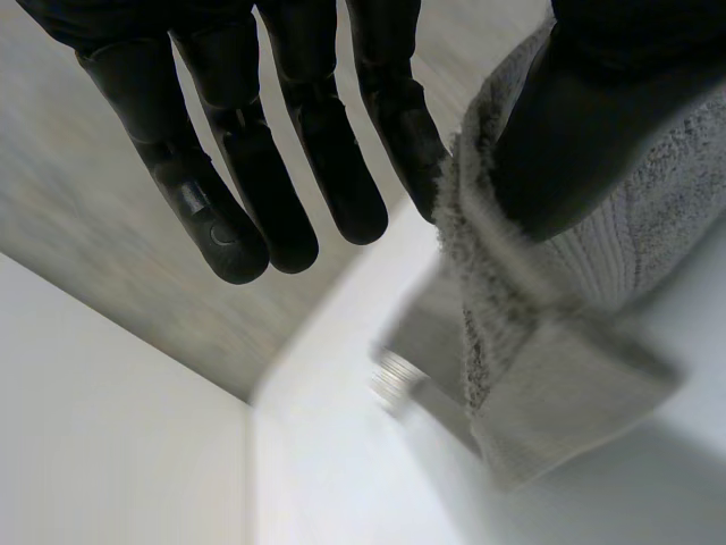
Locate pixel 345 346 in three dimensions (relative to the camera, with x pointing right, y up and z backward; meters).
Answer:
(-0.022, -0.083, -0.527)

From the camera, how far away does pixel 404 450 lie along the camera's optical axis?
0.33 metres

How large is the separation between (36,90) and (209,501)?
0.53 meters

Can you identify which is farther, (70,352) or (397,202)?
(397,202)

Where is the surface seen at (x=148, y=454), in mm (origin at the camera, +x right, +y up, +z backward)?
(-223, -184, -456)

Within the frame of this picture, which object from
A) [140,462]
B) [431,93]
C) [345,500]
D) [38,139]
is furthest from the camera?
[431,93]

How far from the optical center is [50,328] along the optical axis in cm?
52.0

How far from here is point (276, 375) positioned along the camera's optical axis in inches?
26.04

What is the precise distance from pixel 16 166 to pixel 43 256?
0.384ft

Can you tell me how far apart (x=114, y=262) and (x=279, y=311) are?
0.785 feet

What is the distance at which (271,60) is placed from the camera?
1.989 ft

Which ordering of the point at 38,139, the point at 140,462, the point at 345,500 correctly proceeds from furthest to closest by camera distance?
the point at 38,139 > the point at 140,462 > the point at 345,500

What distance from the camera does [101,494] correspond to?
385mm

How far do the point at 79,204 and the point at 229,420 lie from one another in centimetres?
35.2

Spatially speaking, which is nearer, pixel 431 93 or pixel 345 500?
pixel 345 500

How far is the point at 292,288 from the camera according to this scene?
2.236 ft

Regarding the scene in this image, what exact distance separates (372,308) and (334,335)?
2.95 inches

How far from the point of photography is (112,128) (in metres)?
0.58

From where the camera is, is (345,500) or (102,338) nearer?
(345,500)

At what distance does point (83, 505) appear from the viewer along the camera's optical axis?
367 millimetres

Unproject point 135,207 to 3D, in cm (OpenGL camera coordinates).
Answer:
(-31.2, 9.4, -60.4)

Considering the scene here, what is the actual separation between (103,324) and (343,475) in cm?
41.6

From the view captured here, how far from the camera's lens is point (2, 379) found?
16.47 inches
